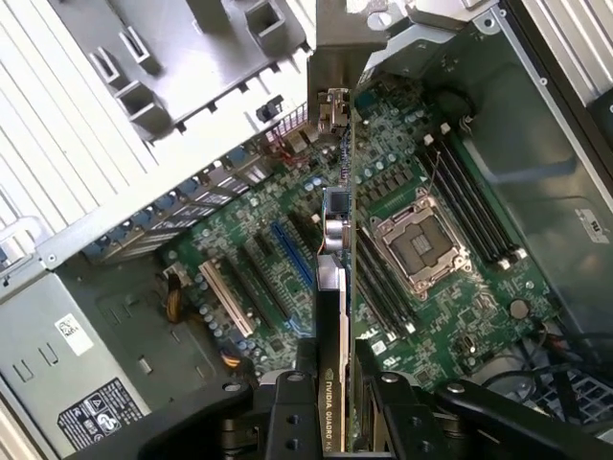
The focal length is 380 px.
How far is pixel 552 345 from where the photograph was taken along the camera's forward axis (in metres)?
0.398

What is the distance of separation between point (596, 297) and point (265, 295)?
0.997 feet

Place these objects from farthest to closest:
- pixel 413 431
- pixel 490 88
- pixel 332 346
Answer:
pixel 490 88
pixel 332 346
pixel 413 431

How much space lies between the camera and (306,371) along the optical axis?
12.5 cm

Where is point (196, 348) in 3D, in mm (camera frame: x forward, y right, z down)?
(358, -105, 108)

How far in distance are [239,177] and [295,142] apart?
0.086 metres

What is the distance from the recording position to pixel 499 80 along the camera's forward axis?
278 millimetres

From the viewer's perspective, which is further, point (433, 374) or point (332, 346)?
point (433, 374)

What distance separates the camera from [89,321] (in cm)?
24.5

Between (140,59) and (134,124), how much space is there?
0.210ft

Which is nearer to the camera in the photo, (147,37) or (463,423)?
(463,423)

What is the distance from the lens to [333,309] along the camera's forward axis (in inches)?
5.99

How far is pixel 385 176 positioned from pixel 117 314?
0.270 m

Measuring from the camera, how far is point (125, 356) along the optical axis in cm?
25.7

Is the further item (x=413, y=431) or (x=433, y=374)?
(x=433, y=374)

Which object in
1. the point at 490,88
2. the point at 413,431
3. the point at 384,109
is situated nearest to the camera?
the point at 413,431

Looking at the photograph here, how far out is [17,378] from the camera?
24.4 centimetres

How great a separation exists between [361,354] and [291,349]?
10.53 inches

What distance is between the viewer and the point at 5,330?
242mm

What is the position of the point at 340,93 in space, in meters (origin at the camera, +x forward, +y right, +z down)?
(0.151, 0.013, -0.056)

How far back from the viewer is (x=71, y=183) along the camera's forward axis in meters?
0.405

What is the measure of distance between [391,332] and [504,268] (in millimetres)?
129

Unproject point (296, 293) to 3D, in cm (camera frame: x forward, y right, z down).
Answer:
(39.0, -1.1, 6.1)
